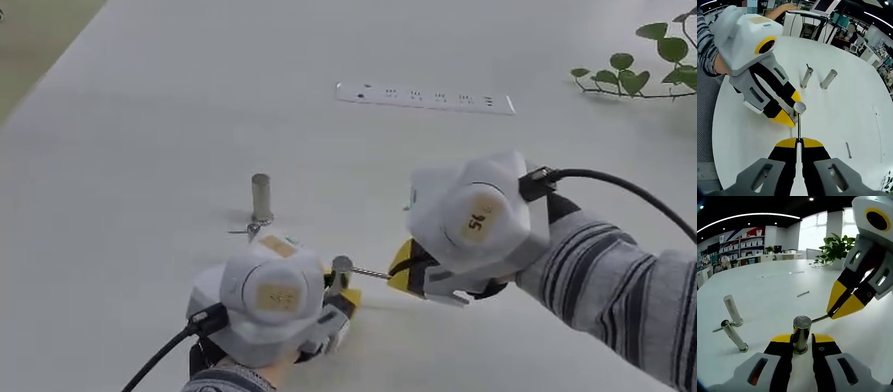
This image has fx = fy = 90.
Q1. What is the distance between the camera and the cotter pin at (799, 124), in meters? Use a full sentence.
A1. The range from the camera to the cotter pin at (799, 124) is 0.125 m.

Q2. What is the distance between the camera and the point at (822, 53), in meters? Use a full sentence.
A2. The range from the camera to the point at (822, 53) is 0.356 m.

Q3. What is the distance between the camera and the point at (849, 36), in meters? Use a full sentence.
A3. The range from the camera to the point at (849, 36) is 1.418 m.

